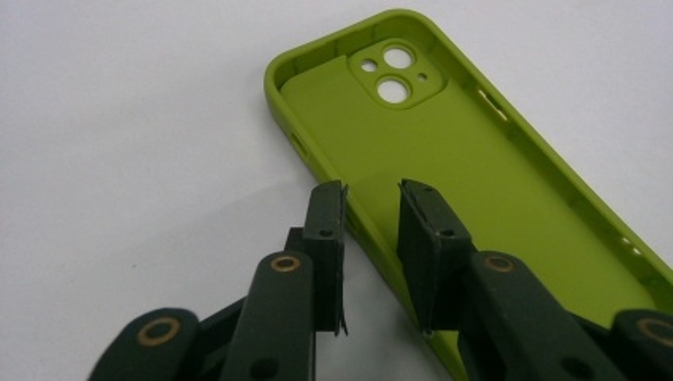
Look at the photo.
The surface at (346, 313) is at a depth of 105 mm.
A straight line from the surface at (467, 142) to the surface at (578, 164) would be 46 mm long.
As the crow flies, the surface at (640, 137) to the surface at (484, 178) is 77 mm.
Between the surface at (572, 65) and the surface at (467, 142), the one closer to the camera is the surface at (467, 142).
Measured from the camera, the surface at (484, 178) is 127 mm away.
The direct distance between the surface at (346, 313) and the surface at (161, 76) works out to 111 mm.
